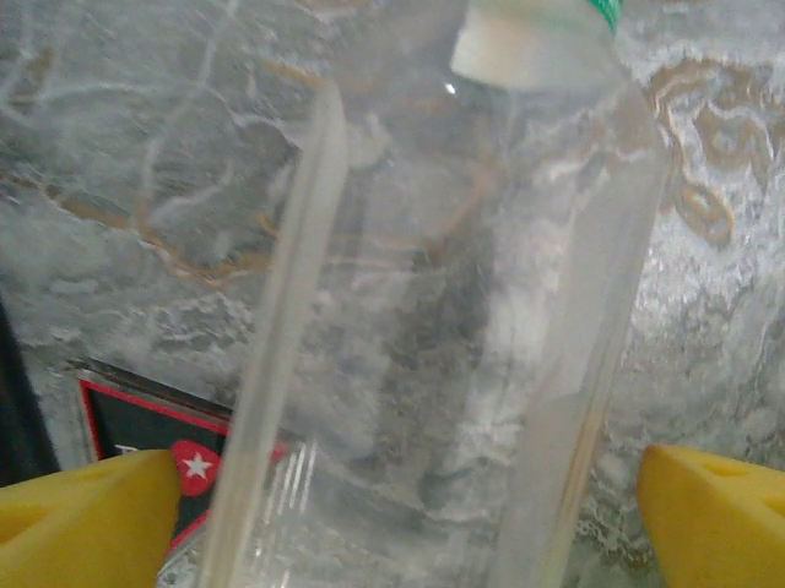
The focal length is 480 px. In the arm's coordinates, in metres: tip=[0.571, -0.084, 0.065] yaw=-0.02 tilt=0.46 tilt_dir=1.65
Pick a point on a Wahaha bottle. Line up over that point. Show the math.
Wahaha bottle: pixel (475, 189)
Where the gripper would land: (412, 424)
Error right in the picture ≈ 0.018 m
Error up in the picture ≈ 0.063 m
Picture right, in the arm's axes = (cos(yaw), sin(yaw)) = (cos(-0.02), sin(-0.02)) = (1.000, -0.020)
Picture up, in the arm's axes = (-sin(yaw), cos(yaw)) = (0.020, 1.000)
Move = error right · picture right + error up · picture up = 0.018 · (1.000, -0.020) + 0.063 · (0.020, 1.000) = (0.019, 0.063) m
New position = tip + move = (0.571, -0.084) + (0.019, 0.063) = (0.590, -0.021) m
Length of the move = √(0.019² + 0.063²) = 0.066 m
Lined up to begin with (within 0.02 m)? 0.066 ≥ 0.02, so no
